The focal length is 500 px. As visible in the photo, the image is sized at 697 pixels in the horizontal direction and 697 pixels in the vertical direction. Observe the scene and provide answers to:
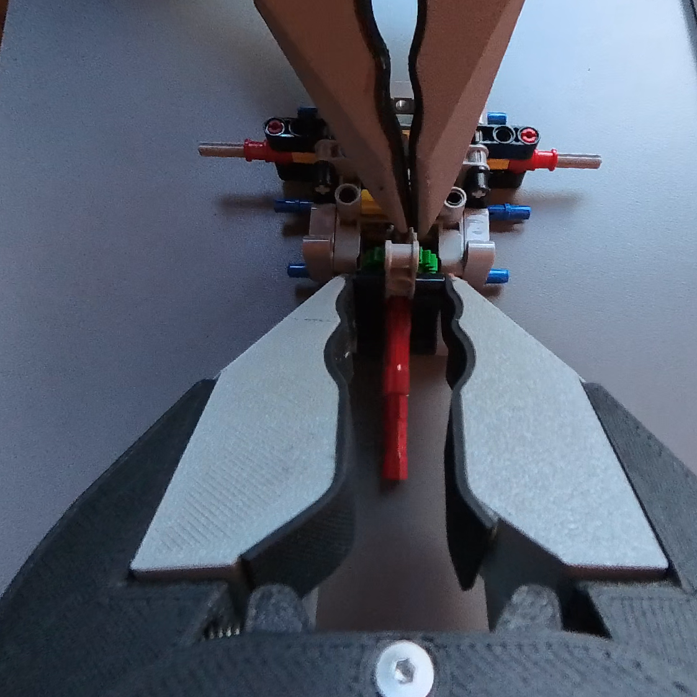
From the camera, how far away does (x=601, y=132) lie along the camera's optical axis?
6.89 inches

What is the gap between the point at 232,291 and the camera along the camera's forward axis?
17.6cm

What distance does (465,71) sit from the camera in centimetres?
10.7

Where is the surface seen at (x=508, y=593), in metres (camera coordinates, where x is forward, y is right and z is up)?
(0.071, 0.023, -0.035)

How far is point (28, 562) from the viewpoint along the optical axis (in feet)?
0.228

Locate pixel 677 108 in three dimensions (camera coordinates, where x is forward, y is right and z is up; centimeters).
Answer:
(17.3, 12.4, 9.1)

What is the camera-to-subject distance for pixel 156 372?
171 millimetres

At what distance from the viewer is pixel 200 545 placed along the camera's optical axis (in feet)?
0.227

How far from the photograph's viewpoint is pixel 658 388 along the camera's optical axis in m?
0.147

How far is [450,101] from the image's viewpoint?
0.111 meters

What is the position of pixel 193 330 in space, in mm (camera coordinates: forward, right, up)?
(173, -50, 7)

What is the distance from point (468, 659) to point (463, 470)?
0.029 m

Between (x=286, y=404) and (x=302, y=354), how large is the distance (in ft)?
0.049

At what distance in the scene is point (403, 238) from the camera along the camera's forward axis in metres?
0.145
